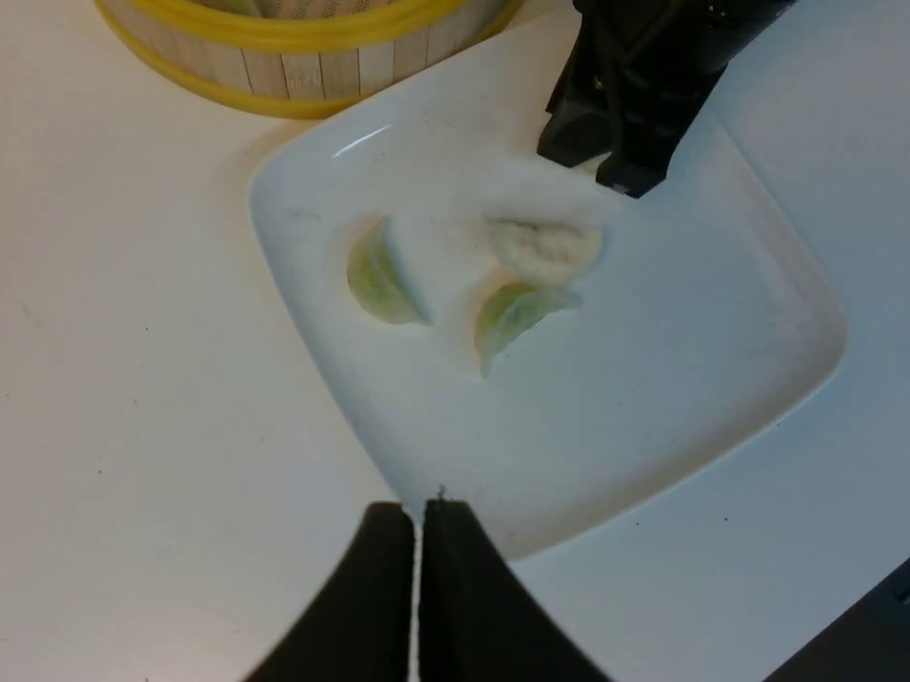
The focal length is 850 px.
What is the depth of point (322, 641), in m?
0.079
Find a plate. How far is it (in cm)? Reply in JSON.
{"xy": [651, 375], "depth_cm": 41.9}
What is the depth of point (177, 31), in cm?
39.9
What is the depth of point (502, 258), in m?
0.407
